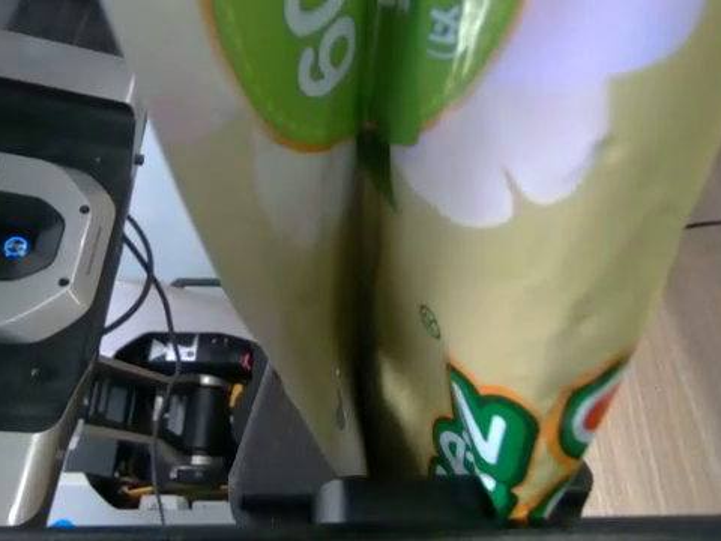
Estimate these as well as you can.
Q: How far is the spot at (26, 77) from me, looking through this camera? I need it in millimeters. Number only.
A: 368
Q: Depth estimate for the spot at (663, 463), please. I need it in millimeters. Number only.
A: 397
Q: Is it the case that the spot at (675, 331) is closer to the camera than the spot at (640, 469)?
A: No
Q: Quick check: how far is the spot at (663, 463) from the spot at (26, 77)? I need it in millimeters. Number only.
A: 585
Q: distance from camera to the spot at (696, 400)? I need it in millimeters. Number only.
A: 425
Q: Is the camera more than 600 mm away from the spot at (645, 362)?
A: No
